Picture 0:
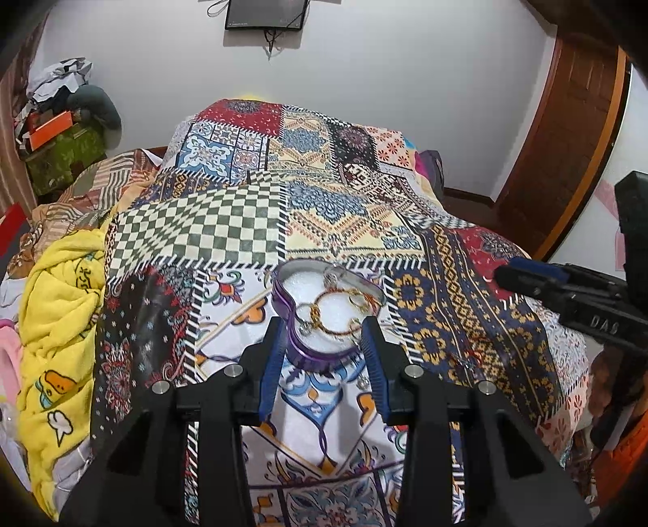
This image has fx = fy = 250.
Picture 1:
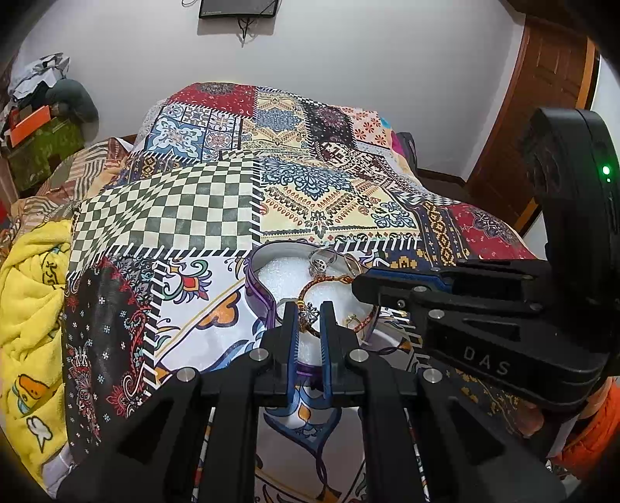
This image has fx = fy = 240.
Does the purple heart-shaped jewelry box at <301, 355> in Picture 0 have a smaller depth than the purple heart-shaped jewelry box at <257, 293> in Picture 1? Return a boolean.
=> False
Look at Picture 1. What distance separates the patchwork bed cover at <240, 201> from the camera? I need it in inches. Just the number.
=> 8.9
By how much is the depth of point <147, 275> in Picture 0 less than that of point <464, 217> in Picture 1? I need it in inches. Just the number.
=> 3.5
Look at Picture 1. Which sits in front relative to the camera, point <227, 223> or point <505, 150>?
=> point <227, 223>
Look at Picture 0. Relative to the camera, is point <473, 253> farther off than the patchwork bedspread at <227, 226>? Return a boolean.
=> True
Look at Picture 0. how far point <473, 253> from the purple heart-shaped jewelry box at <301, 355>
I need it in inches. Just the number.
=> 11.8
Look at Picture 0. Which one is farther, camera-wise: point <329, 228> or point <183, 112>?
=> point <183, 112>
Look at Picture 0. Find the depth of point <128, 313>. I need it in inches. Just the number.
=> 7.6
